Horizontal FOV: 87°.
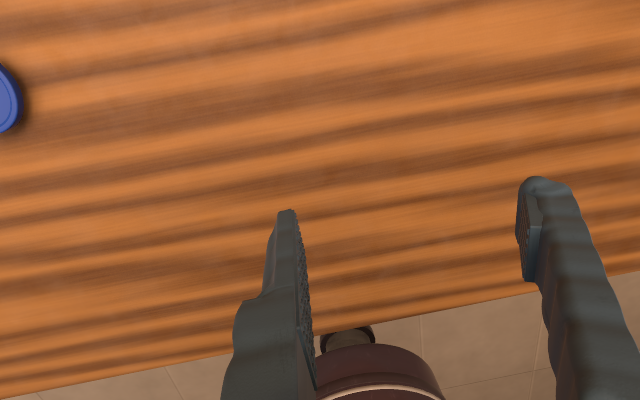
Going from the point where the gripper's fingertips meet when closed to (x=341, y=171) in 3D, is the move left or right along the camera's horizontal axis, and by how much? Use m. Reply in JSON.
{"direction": "right", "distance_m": 0.037}

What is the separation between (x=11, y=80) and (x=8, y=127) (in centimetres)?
4.6

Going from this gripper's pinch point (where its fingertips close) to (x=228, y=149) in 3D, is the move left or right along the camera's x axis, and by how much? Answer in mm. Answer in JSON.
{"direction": "left", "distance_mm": 90}

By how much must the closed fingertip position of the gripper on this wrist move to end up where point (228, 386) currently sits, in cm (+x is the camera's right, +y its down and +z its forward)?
(-1.5, 3.3, -10.6)

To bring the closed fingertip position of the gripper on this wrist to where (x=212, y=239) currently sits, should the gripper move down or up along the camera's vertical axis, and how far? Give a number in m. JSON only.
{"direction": "down", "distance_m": 0.029}

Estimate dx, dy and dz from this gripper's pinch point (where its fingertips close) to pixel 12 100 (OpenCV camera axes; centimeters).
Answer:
(-28.0, -11.4, 11.8)

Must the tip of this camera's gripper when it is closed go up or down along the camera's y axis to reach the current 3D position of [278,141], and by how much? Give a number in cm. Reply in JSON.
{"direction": "up", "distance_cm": 8.5}

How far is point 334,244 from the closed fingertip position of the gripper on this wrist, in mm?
245

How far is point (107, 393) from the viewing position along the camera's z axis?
1.602 m

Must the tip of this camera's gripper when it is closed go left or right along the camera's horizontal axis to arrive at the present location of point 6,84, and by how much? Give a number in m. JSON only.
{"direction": "left", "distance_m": 0.280}

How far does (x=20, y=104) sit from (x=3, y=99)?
0.043ft

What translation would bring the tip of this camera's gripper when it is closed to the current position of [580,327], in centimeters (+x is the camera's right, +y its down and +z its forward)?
(8.6, 1.6, -10.6)

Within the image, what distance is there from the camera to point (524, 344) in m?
1.720

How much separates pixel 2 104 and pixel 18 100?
1.6cm

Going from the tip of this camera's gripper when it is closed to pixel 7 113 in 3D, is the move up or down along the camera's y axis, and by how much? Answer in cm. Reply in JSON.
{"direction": "up", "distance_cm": 10.4}

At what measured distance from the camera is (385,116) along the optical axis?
14.76 inches

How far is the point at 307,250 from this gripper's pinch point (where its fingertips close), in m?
0.245

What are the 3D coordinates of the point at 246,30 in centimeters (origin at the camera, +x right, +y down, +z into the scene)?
(-7.1, -16.3, 32.6)

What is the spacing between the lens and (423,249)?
0.459 meters

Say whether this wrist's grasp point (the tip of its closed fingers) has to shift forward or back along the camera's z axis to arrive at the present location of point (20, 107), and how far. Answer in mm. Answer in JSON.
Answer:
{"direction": "forward", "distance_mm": 125}
